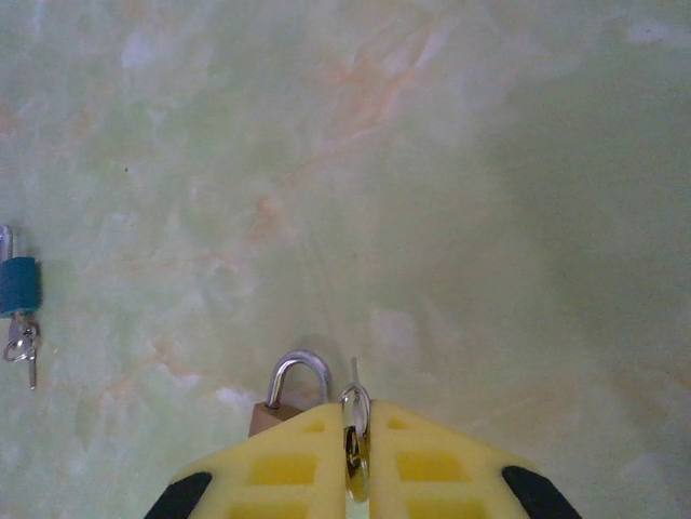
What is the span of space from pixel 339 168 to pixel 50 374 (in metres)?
0.165

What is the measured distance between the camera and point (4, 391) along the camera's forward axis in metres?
0.204

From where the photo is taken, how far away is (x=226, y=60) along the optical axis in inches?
5.90

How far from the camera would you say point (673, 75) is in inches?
3.37

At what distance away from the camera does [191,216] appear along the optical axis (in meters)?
0.151

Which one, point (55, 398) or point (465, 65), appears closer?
point (465, 65)

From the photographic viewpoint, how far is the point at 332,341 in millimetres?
118

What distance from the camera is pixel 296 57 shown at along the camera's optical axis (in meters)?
0.134

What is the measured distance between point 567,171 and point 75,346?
19.6cm

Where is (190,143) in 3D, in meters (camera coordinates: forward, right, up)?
(0.155, -0.059, 0.043)

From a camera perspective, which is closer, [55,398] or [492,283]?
[492,283]

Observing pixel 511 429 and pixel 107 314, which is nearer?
pixel 511 429

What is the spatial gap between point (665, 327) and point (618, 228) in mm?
21

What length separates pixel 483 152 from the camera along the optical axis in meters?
0.103

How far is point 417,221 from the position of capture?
0.110 meters

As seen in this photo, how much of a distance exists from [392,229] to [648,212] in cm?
5.7

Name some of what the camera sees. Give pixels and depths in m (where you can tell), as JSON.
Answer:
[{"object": "key", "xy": [353, 452]}, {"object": "table", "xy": [486, 162], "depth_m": 0.102}, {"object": "brass padlock", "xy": [270, 415], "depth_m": 0.114}, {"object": "teal padlock", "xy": [18, 285], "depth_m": 0.191}]

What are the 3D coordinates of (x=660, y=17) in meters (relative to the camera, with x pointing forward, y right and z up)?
(0.088, 0.066, 0.051)
